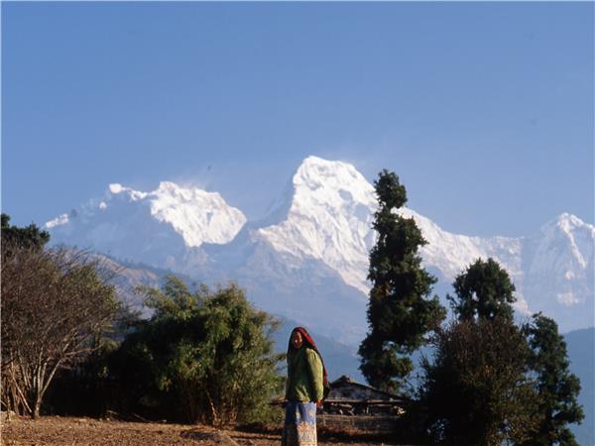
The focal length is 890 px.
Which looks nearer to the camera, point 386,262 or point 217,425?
point 217,425

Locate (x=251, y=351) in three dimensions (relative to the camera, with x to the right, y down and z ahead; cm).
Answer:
(-133, 371, 2561)

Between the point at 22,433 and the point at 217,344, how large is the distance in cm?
1005

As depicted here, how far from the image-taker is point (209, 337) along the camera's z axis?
25.0m

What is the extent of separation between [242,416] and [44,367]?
20.6 ft

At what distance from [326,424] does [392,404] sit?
217cm

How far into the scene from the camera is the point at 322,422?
26656mm

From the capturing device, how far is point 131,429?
1928 centimetres

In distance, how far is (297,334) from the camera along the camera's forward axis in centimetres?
1270

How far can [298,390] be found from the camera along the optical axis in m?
12.6

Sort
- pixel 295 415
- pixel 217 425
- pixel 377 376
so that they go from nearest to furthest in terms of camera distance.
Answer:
1. pixel 295 415
2. pixel 217 425
3. pixel 377 376

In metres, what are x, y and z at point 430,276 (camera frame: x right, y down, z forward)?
(5.88, 2.34, 39.12)

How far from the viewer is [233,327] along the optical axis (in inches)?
1017

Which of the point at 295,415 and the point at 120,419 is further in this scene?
the point at 120,419

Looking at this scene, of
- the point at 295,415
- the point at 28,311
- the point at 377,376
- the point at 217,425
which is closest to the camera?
the point at 295,415

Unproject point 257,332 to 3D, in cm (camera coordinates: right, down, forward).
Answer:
(-117, 319, 2581)

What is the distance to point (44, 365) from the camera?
71.4ft

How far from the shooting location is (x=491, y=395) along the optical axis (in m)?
20.7

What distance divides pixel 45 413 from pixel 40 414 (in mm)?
1457

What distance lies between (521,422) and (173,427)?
831 cm

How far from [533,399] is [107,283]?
13045mm

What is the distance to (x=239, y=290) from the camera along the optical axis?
88.6 ft
